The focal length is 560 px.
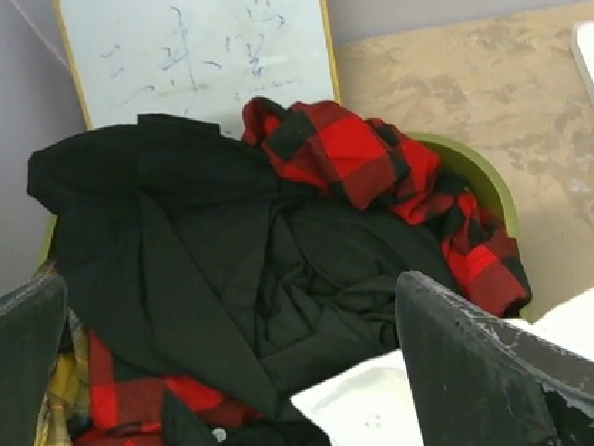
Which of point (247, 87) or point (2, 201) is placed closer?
point (2, 201)

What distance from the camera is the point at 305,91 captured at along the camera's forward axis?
0.610 meters

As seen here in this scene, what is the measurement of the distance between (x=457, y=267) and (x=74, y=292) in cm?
28.3

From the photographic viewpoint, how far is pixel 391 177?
39.8 centimetres

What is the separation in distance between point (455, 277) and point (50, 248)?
0.326 meters

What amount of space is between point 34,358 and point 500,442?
97mm

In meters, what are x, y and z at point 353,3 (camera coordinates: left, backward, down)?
(-0.068, -0.650, -0.261)

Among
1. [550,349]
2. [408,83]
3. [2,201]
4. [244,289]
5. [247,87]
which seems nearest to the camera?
[550,349]

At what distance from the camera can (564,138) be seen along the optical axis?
60.8 cm

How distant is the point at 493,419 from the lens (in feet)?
0.302

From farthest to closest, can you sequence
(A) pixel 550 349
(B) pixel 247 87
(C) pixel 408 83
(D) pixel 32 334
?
(C) pixel 408 83 → (B) pixel 247 87 → (D) pixel 32 334 → (A) pixel 550 349

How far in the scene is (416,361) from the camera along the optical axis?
0.133 meters

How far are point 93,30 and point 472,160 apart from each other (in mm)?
436

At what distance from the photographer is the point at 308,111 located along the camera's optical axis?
0.406 meters

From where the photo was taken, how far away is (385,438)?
35.1 cm

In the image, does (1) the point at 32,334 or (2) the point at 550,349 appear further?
(1) the point at 32,334

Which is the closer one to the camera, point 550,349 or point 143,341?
point 550,349

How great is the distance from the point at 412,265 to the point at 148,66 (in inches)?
15.30

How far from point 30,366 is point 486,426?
0.094m

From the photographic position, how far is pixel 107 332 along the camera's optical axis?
16.06 inches

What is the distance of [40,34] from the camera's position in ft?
2.119

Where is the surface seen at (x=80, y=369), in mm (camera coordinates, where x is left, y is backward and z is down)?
(167, -422, 113)

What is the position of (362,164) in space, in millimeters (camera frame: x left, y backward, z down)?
(-47, -400, -42)
